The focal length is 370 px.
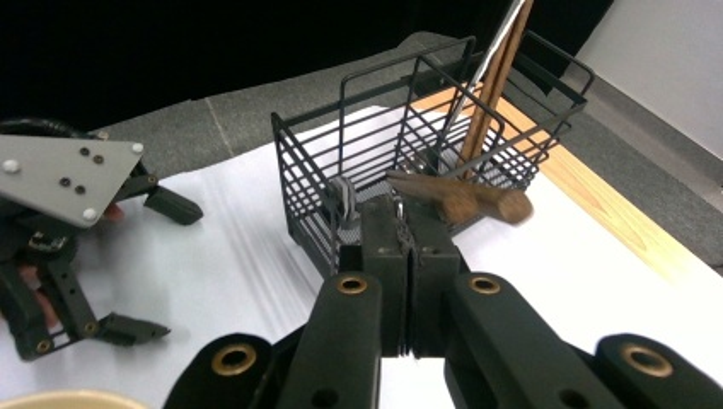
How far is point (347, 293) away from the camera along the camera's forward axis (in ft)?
0.227

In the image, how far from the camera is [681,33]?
1277 millimetres

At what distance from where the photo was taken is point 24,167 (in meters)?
0.170

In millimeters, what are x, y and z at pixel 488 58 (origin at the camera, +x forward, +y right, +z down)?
(273, 95, -107)

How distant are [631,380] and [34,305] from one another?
10.08 inches

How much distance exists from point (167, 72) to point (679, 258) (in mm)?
1210

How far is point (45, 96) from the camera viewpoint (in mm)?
969

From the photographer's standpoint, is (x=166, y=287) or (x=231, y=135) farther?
(x=231, y=135)

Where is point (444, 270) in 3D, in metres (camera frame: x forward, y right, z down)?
(0.078, 0.018, 0.014)

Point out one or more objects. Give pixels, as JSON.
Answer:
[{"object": "wooden utensil", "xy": [457, 200]}]

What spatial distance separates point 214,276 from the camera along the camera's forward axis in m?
0.289

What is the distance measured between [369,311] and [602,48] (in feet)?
6.137

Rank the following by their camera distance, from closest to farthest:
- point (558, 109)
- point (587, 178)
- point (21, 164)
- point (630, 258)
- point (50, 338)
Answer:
point (21, 164)
point (50, 338)
point (630, 258)
point (587, 178)
point (558, 109)

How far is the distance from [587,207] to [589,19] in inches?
46.89

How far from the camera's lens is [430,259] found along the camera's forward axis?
7.7 cm

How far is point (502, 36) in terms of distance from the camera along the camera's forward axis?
26.6 centimetres

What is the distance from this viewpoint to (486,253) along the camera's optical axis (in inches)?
12.77

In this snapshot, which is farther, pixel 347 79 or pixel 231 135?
pixel 231 135
